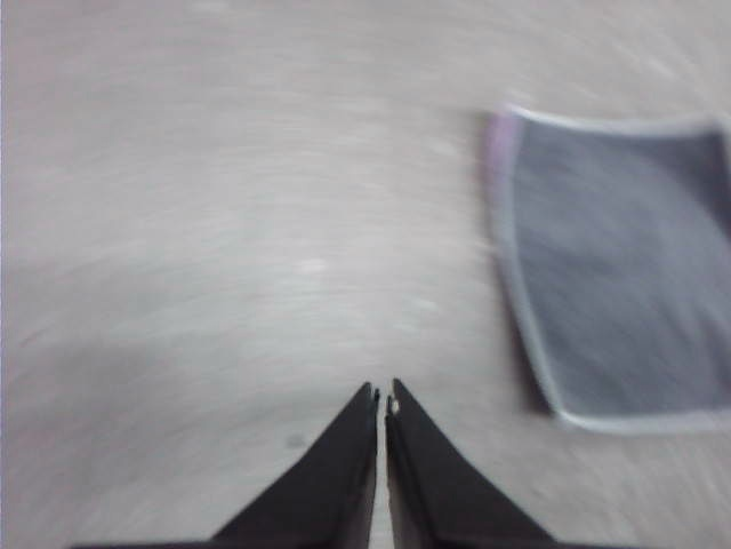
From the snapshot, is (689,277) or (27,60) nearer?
(27,60)

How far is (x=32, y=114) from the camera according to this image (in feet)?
1.091

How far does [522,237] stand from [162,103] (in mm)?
271

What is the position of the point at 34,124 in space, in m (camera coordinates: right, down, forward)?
(-0.219, -0.095, 0.331)

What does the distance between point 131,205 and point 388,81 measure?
0.727ft

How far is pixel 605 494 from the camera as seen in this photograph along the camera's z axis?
1.013 ft

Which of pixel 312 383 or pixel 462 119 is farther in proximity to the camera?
pixel 462 119

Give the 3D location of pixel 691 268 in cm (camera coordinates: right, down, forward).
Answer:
(24.2, -0.4, 40.6)

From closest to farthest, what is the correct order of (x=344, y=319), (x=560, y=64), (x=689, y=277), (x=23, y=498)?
(x=23, y=498), (x=344, y=319), (x=689, y=277), (x=560, y=64)

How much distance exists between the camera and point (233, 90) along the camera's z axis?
1.251 ft

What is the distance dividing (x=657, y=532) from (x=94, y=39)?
0.491 m

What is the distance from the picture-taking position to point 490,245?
1.217 feet

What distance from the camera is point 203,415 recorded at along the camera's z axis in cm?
27.6

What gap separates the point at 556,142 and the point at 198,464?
36.1 cm

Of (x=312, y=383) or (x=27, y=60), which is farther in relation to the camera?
(x=27, y=60)

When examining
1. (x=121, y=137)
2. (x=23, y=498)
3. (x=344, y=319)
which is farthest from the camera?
(x=121, y=137)

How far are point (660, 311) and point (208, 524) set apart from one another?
32.4cm

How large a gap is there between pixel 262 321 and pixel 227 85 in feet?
0.615

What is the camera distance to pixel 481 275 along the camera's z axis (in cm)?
35.7

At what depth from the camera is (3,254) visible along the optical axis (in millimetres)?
290

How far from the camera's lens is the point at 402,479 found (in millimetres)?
91

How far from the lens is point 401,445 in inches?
3.76

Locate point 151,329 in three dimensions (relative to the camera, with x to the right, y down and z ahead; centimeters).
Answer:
(-12.7, 3.1, 29.0)
